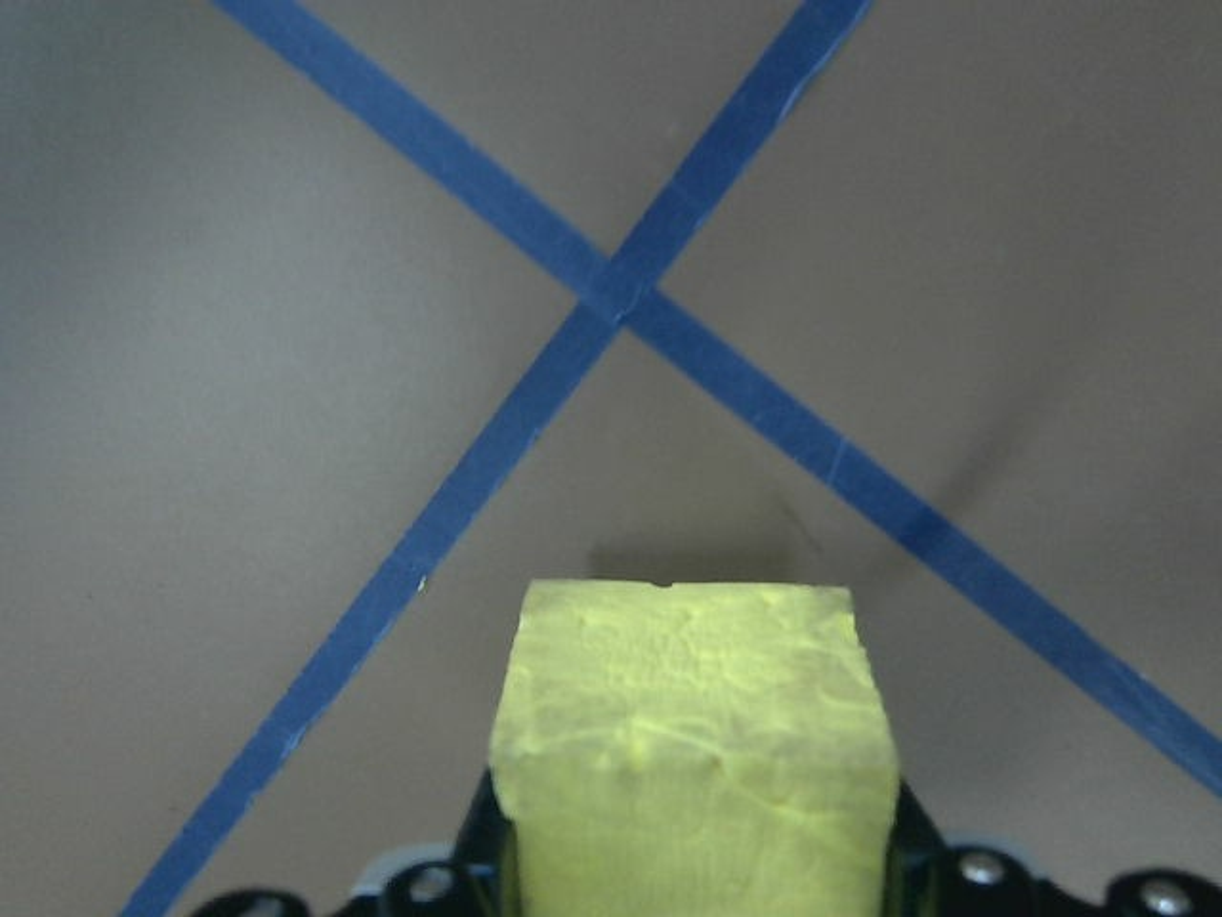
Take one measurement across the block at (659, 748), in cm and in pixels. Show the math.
True size: about 5.7 cm
Endpoints: (489, 748), (894, 748)
Size in pixels = 894 - 489 = 405 px
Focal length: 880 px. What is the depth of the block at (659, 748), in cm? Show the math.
Depth = focal length * true size / size in pixels = 880 * 5.7 / 405 = 12.4 cm
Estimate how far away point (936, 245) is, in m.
0.166
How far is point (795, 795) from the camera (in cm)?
12.4
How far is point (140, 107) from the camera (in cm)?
17.4
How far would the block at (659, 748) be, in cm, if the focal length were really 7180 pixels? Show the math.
Depth = focal length * true size / size in pixels = 7180 * 5.7 / 405 = 101.1 cm
